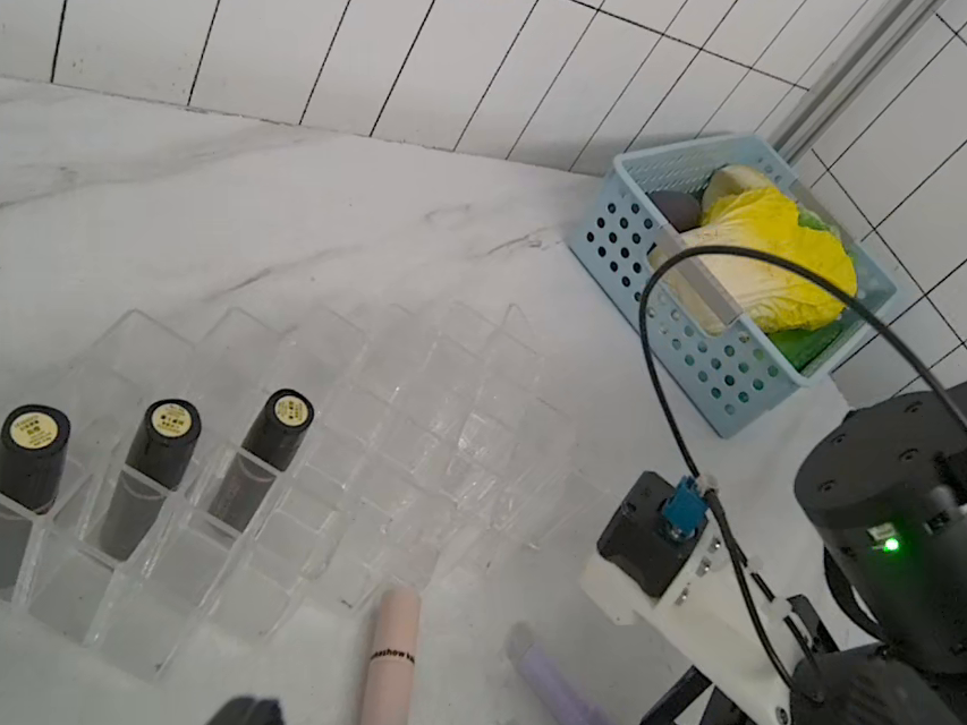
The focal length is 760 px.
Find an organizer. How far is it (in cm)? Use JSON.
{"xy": [430, 479], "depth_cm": 39.9}
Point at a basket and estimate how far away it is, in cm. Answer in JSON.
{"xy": [731, 372], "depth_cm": 53.2}
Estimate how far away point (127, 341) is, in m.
0.354
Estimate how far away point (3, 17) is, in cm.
41.6
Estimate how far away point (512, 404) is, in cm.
46.5
